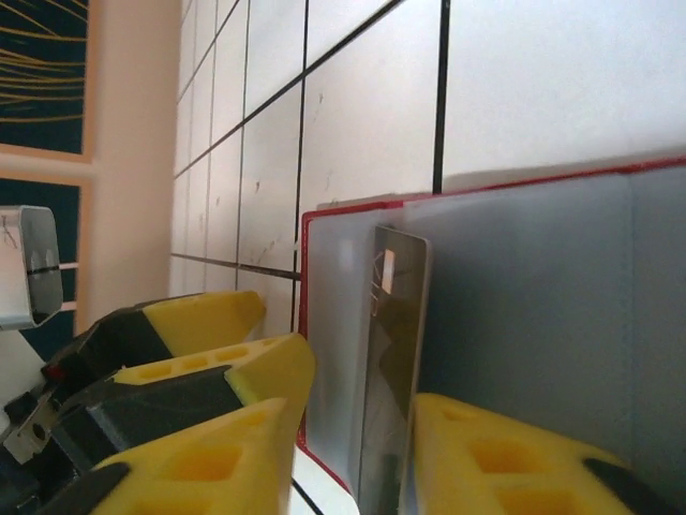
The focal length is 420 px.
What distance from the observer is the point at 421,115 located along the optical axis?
0.13 m

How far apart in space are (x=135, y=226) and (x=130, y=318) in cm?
42.1

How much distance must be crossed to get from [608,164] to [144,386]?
0.414 feet

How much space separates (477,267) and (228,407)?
0.263ft

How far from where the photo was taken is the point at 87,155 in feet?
1.86

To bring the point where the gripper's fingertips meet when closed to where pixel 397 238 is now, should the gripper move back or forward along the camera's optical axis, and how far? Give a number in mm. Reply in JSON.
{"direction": "forward", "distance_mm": 18}

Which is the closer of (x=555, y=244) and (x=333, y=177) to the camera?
(x=555, y=244)

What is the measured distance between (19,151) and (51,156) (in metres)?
0.03

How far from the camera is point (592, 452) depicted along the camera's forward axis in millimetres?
64

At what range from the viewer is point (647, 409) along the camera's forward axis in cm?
7.0

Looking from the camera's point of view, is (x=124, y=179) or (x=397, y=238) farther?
(x=124, y=179)

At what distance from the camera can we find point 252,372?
128 millimetres

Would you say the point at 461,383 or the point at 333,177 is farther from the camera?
the point at 333,177

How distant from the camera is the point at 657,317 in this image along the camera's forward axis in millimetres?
70

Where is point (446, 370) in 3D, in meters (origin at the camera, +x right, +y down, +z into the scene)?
(0.027, 0.028, 0.108)

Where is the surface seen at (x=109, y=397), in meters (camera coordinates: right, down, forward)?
(-0.063, 0.037, 0.114)

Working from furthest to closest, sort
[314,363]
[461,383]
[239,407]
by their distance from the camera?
[314,363] → [239,407] → [461,383]

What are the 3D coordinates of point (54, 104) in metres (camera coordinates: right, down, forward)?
(-0.379, -0.206, 0.550)

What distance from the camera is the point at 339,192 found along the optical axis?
0.572 ft

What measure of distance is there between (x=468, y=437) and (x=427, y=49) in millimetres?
112

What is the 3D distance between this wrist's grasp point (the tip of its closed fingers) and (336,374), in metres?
0.06

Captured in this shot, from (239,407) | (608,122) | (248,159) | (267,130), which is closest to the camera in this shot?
(608,122)

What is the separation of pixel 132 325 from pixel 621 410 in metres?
0.22

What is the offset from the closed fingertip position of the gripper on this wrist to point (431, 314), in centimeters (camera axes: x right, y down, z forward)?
(2.2, -2.0, 2.0)

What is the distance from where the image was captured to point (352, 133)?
0.17m

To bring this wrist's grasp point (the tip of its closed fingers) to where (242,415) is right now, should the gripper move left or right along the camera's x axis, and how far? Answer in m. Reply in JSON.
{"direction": "left", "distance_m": 0.021}

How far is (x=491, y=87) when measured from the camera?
0.354 feet
